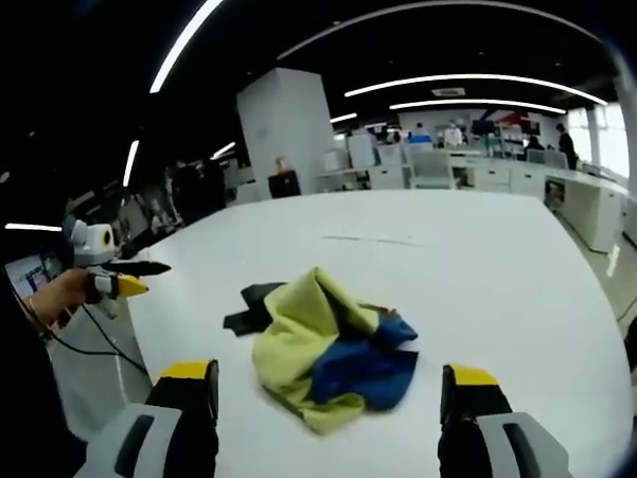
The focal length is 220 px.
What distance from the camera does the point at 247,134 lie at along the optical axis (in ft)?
10.545

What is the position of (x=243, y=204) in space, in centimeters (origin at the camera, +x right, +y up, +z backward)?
(-70.0, 33.5, -201.1)

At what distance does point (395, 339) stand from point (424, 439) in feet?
0.390

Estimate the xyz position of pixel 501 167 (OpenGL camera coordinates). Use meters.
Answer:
(1.738, 0.739, -1.557)

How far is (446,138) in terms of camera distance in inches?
182.20

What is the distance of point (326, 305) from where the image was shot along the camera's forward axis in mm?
260

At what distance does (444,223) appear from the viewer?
57.8cm

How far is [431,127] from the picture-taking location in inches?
211.01

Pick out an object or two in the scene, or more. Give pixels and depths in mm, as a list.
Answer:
- garment (329, 349): 219 mm

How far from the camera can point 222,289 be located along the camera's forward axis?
502mm

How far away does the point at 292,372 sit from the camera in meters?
0.206

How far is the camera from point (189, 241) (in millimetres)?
1135

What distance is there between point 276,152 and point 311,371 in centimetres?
319.8

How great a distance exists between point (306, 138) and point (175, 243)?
8.098ft

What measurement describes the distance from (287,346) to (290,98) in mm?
3320

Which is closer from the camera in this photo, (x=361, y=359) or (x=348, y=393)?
(x=348, y=393)

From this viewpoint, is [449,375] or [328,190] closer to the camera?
[449,375]

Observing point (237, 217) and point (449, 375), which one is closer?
point (449, 375)
